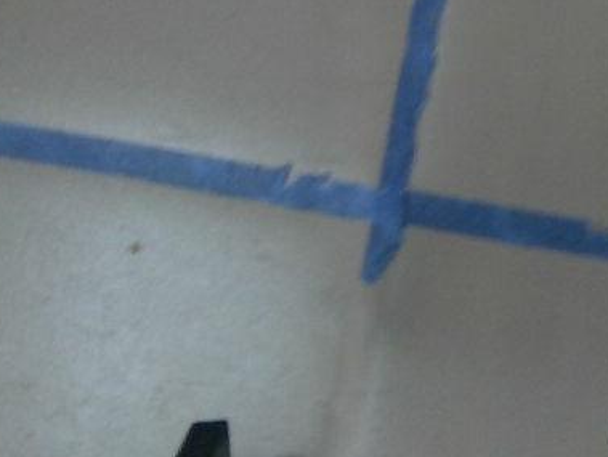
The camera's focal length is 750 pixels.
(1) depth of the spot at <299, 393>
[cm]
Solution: Approximately 23.2 centimetres
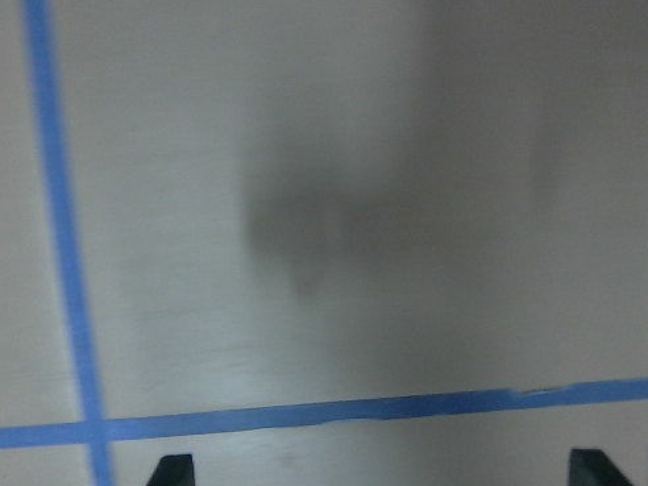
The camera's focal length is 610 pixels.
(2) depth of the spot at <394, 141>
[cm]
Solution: Approximately 22.7 centimetres
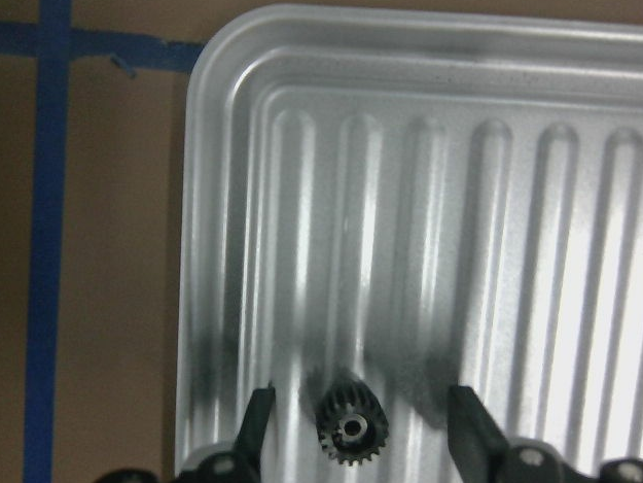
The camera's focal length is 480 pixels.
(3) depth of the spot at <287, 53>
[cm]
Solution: Approximately 14.3 centimetres
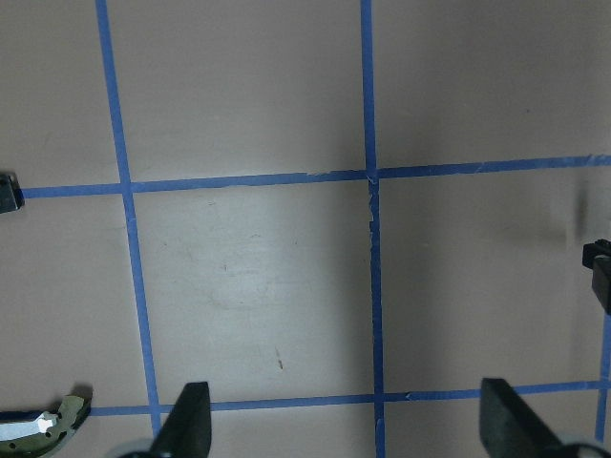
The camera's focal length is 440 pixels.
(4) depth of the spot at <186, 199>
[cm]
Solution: Approximately 43.4 centimetres
